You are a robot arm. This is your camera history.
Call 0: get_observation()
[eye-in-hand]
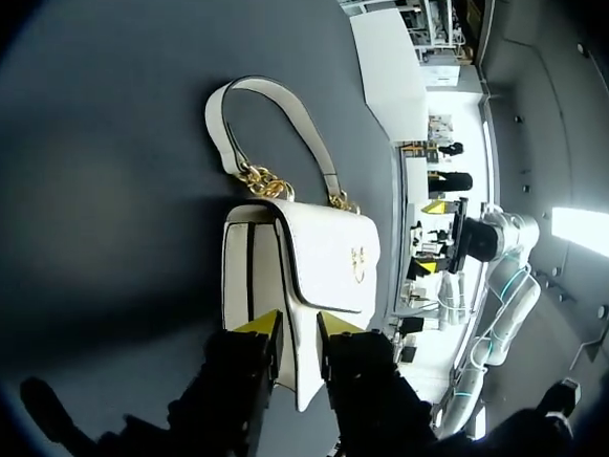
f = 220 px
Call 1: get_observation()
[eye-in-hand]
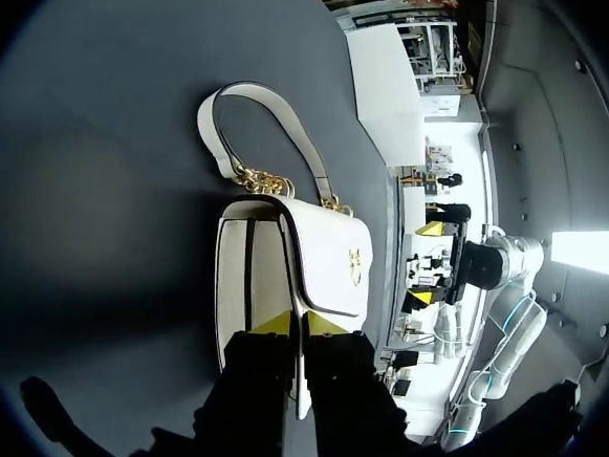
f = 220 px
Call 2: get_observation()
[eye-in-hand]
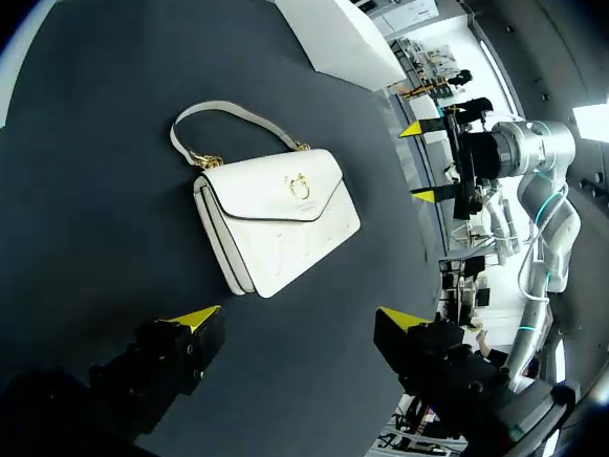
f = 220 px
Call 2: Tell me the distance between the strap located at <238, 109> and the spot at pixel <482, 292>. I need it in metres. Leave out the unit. 5.619
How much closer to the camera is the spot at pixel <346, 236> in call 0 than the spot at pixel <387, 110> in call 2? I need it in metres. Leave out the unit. 0.592
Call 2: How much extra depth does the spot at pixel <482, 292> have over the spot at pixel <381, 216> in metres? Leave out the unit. 3.160
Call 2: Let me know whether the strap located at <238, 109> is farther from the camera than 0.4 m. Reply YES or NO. NO
